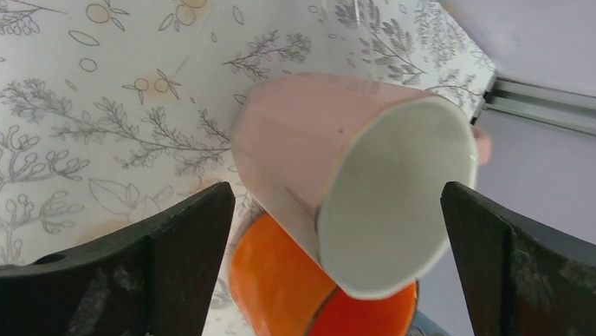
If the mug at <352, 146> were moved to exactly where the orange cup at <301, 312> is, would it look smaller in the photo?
yes

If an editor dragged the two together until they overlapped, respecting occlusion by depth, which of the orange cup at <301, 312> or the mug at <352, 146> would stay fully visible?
the mug

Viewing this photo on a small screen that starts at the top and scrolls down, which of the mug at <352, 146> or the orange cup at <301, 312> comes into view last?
the orange cup

